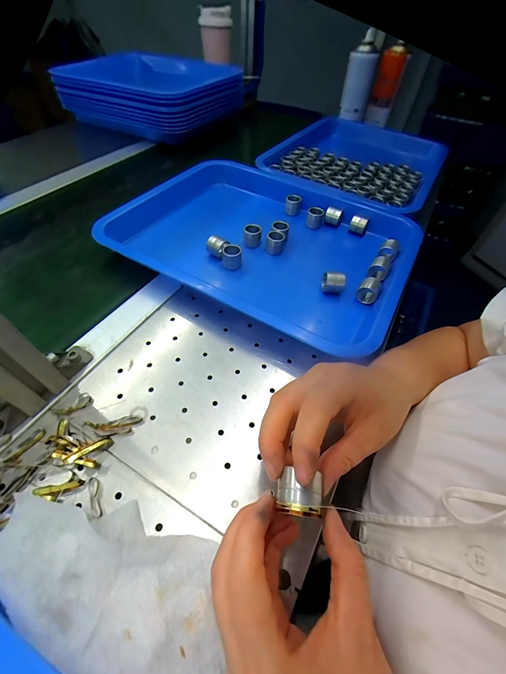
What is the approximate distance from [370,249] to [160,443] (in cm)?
39.8

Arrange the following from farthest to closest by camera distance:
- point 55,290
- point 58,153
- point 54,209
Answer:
point 58,153 → point 54,209 → point 55,290

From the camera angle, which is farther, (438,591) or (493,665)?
(438,591)

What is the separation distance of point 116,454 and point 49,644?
107 mm

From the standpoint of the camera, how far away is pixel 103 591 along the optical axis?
0.18 m

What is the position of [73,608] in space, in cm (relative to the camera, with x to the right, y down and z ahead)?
(-10.7, 16.3, 16.9)

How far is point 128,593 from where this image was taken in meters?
0.18

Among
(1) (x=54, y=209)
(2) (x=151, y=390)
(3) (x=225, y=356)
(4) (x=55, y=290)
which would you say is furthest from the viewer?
(1) (x=54, y=209)

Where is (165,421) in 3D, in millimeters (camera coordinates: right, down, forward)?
(-78, 76, 252)

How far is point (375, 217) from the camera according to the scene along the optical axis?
1.425 feet

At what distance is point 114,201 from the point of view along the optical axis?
480 mm

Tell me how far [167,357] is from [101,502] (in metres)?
0.13

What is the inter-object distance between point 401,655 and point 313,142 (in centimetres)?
94.4

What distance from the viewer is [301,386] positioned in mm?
186

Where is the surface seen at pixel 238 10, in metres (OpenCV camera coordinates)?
(-0.039, -0.856, 0.743)

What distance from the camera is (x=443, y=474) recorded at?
179 mm

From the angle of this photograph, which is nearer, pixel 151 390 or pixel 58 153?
pixel 151 390

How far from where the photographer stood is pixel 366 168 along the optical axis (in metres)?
0.55

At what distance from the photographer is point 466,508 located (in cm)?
16.3

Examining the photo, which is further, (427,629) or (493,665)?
(427,629)

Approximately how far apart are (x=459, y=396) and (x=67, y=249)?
497 mm

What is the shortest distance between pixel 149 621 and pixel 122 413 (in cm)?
14.2

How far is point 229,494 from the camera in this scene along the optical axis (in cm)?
22.1
